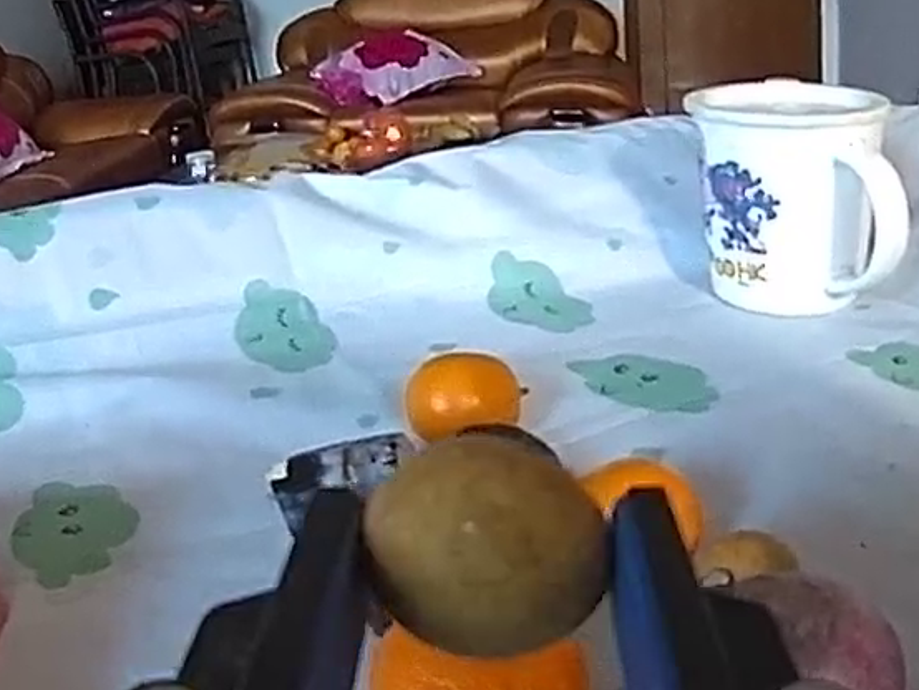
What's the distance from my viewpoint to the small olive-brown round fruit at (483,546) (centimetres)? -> around 11 centimeters
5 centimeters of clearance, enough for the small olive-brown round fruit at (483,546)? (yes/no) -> yes
